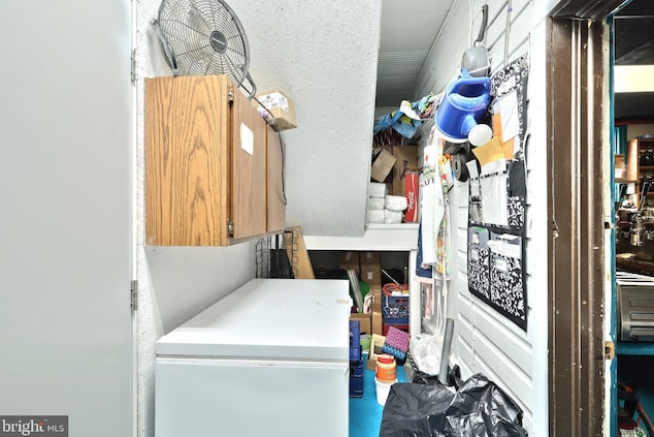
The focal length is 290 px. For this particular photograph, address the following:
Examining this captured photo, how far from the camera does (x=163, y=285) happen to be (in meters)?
1.15

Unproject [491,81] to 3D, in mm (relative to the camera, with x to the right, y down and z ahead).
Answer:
(765, -638, 1350)

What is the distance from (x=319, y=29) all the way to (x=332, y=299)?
4.62 ft

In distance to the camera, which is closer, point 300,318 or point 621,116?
point 300,318

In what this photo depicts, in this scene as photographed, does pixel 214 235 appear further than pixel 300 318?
No

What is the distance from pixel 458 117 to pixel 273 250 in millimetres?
1829

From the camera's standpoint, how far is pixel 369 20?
142 centimetres

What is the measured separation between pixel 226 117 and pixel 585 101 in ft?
4.00

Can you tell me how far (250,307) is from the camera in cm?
145

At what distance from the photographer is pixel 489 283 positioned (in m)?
1.39

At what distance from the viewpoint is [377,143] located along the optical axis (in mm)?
3446

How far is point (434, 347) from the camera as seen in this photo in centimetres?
221

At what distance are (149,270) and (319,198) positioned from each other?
5.36 ft

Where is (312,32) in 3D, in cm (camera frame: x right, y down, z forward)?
(-8, -96, 150)

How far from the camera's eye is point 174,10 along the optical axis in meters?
1.07

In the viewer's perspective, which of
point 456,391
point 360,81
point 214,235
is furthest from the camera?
point 360,81

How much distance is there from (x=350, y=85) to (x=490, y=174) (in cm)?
93

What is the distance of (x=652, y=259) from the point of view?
2103mm

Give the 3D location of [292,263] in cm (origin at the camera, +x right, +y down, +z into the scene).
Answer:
(-33, 43, 273)

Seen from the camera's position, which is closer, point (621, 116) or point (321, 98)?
point (321, 98)

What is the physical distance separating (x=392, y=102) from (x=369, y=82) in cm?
247

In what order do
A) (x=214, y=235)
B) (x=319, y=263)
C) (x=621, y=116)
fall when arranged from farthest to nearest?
(x=319, y=263) > (x=621, y=116) > (x=214, y=235)

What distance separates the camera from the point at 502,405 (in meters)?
1.09
